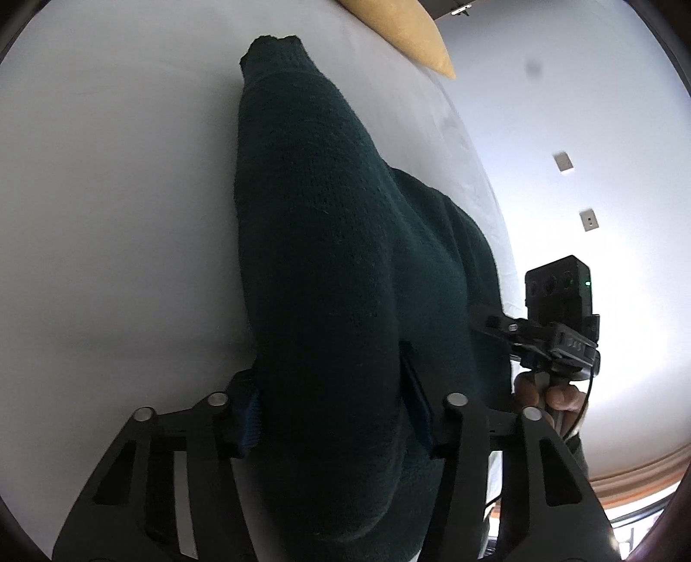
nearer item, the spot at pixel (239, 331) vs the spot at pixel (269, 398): The spot at pixel (269, 398).
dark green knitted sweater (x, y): (328, 268)
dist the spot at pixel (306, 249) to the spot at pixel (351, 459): 77 mm.
